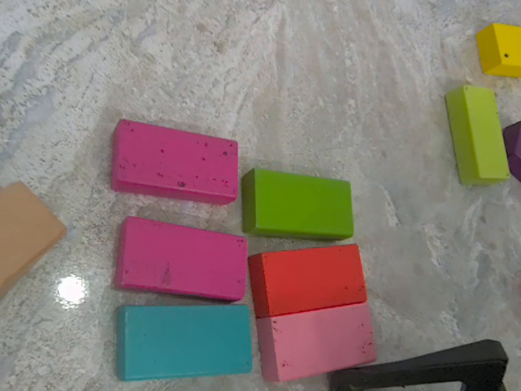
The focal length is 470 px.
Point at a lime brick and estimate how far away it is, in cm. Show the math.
Location: (290, 205)
Edge pixels: (295, 236), (300, 175)
Span in the image = sqrt((300 - 295)^2 + (236 - 175)^2) = 61 px
Actual span: about 3.0 cm
Depth = focal length * actual span / span in the image = 470 * 3.0 / 61 = 23.1 cm
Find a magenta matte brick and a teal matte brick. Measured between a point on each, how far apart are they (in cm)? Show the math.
Magenta matte brick: at (164, 162), depth: about 21.6 cm
Teal matte brick: at (174, 341), depth: about 20.4 cm
Offset across the image: about 7.5 cm
Depth offset = 21.6 - 20.4 = 1.2 cm
Distance = sqrt(offset across the image^2 + depth offset^2) = sqrt(7.5^2 + 1.2^2) = 7.6 cm
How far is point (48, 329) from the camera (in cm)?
19.9
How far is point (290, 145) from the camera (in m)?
0.263
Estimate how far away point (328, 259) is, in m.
0.241
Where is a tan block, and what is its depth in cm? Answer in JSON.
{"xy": [3, 231], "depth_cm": 17.6}
